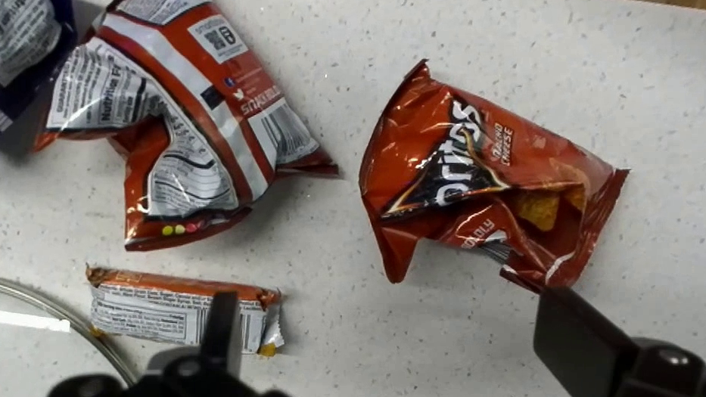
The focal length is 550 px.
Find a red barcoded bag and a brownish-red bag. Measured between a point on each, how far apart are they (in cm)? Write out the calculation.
Red barcoded bag: at (167, 89), depth ≈ 27.5 cm
Brownish-red bag: at (483, 184), depth ≈ 27.9 cm
Gap across the image ≈ 16.4 cm
Depth gap = 27.9 - 27.5 = 0.4 cm
Total distance = √(gap across the image² + depth gap²) = √(16.4² + 0.4²) = 16.4 cm
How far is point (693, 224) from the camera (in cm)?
33.8
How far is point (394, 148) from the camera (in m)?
0.297
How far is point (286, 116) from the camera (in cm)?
31.0
